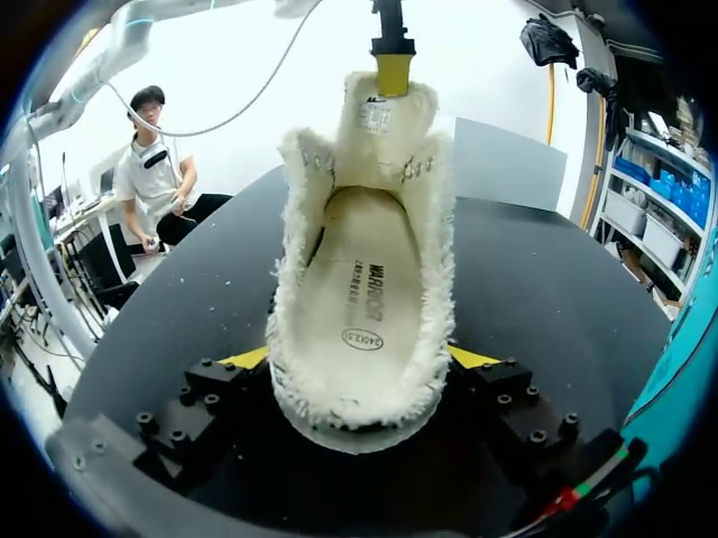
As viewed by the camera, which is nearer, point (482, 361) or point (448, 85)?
point (482, 361)

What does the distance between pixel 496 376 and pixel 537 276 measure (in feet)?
0.572

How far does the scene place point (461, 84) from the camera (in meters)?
1.050

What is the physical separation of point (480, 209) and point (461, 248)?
0.157m

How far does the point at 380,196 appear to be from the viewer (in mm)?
162

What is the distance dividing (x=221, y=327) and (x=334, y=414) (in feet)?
0.352

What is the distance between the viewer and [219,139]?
1077 millimetres

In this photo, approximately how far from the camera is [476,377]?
6.9cm

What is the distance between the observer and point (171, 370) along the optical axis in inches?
3.69

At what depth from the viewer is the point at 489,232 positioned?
25.7 centimetres

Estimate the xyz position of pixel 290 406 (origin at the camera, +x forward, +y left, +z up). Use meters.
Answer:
(0.061, 0.022, -0.043)

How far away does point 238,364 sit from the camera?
7.6 centimetres

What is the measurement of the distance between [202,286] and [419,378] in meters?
0.175

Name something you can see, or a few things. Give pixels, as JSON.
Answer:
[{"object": "cream insole", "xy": [364, 297]}]

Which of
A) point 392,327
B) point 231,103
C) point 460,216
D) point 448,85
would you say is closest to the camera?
point 392,327

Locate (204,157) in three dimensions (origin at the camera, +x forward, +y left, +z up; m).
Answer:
(1.110, 0.974, 0.686)

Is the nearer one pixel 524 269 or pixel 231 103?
pixel 524 269

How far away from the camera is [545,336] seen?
0.397 ft
